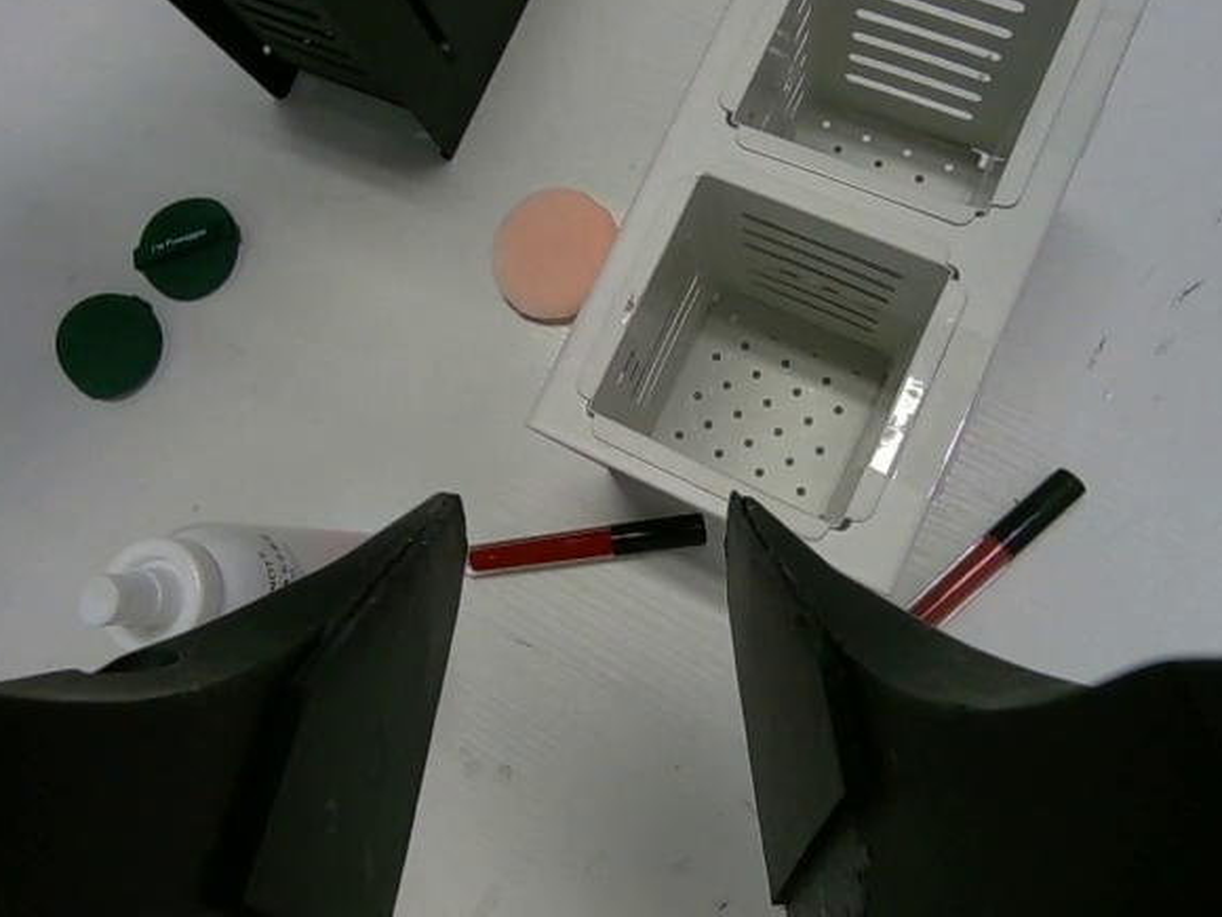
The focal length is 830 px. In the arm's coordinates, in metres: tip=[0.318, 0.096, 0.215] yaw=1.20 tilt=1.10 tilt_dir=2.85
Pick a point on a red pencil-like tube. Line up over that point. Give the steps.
Red pencil-like tube: pixel (1046, 504)
Where the gripper would land: (693, 562)
Offset right in the image ≈ 0.137 m
Offset up in the image ≈ 0.020 m
Image right, in the arm's axes = (cos(yaw), sin(yaw)) = (cos(1.20), sin(1.20)) = (0.362, 0.932)
Image up, in the arm's axes = (-sin(yaw), cos(yaw)) = (-0.932, 0.362)
Move = offset right × image right + offset up × image up = 0.137 × (0.362, 0.932) + 0.020 × (-0.932, 0.362) = (0.031, 0.135) m
New position = tip + move = (0.318, 0.096) + (0.031, 0.135) = (0.349, 0.231) m
Length of the move = √(0.031² + 0.135²) = 0.139 m
Lined up before moving (within 0.02 m)? 0.139 ≥ 0.02, so no
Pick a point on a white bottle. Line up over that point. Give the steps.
White bottle: pixel (171, 584)
Where the gripper would land: (693, 562)
Offset right in the image ≈ -0.134 m
Offset up in the image ≈ -0.012 m
Image right, in the arm's axes = (cos(yaw), sin(yaw)) = (cos(1.20), sin(1.20)) = (0.362, 0.932)
Image up, in the arm's axes = (-sin(yaw), cos(yaw)) = (-0.932, 0.362)
Move = offset right × image right + offset up × image up = -0.134 × (0.362, 0.932) + (-0.012) × (-0.932, 0.362) = (-0.037, -0.129) m
New position = tip + move = (0.318, 0.096) + (-0.037, -0.129) = (0.281, -0.033) m
Length of the move = √((-0.037)² + (-0.129)²) = 0.134 m
Lined up before moving (within 0.02 m)? 0.134 ≥ 0.02, so no
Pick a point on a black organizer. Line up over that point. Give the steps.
Black organizer: pixel (390, 1)
Where the gripper would land: (693, 562)
Offset right in the image ≈ -0.102 m
Offset up in the image ≈ 0.205 m
Image right, in the arm's axes = (cos(yaw), sin(yaw)) = (cos(1.20), sin(1.20)) = (0.362, 0.932)
Image up, in the arm's axes = (-sin(yaw), cos(yaw)) = (-0.932, 0.362)
Move = offset right × image right + offset up × image up = -0.102 × (0.362, 0.932) + 0.205 × (-0.932, 0.362) = (-0.228, -0.021) m
New position = tip + move = (0.318, 0.096) + (-0.228, -0.021) = (0.090, 0.075) m
Length of the move = √((-0.228)² + (-0.021)²) = 0.229 m
Lined up before moving (within 0.02 m)? 0.229 ≥ 0.02, so no
